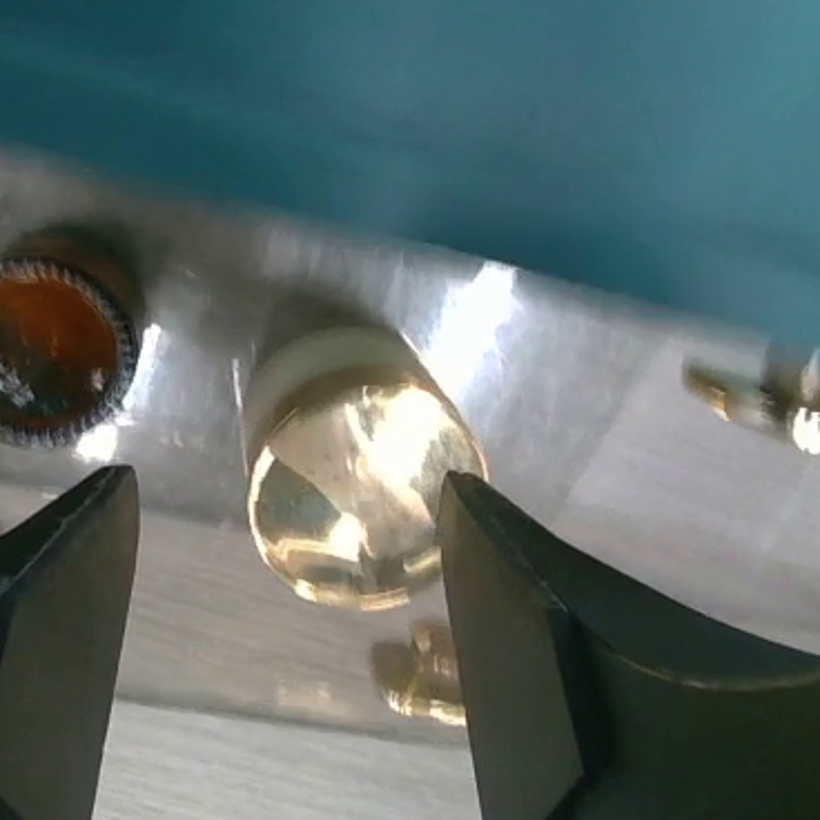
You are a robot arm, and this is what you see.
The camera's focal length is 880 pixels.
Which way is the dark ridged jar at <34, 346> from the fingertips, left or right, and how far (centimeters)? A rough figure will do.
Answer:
left by 6
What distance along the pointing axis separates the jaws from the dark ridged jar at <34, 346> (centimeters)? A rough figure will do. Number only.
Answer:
5
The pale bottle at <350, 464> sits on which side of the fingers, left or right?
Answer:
right
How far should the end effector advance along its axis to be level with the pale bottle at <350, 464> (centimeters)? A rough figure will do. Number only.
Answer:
2
